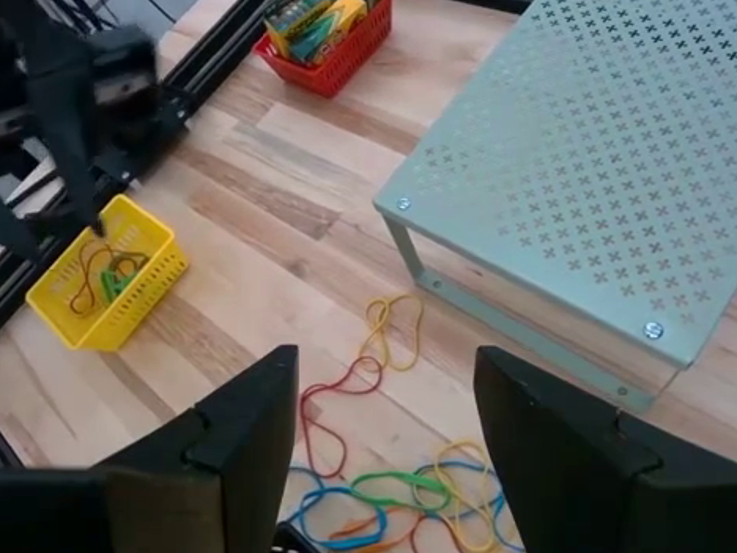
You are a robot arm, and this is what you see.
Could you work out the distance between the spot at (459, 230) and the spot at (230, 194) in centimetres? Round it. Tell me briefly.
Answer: Approximately 34 centimeters.
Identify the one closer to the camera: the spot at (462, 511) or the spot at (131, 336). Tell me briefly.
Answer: Looks like the spot at (462, 511).
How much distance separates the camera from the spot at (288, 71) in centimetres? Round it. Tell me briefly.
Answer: 61 centimeters or so.
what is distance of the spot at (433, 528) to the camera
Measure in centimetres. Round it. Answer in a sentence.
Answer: It's roughly 39 centimeters from the lens.
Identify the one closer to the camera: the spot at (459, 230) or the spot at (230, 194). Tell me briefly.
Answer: The spot at (459, 230), it seems.
